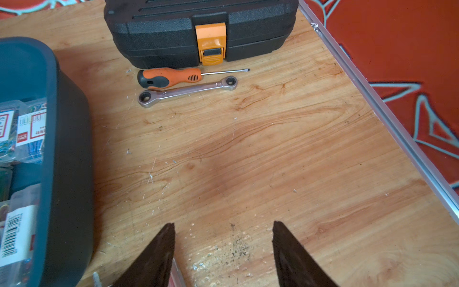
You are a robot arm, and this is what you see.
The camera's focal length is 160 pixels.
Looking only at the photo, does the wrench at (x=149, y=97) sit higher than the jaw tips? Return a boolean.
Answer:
true
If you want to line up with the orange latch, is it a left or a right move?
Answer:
left
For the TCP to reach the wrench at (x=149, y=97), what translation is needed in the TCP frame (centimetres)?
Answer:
left by 10.6, then up by 3.9, then forward by 15.9
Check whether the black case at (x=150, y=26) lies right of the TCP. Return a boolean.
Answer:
false
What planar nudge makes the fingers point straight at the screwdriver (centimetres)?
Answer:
left by 8.6, then up by 6.1
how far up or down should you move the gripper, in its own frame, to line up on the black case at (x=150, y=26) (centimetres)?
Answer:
up by 11.5
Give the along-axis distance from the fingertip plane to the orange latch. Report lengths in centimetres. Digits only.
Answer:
16.7
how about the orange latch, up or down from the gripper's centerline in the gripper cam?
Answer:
up
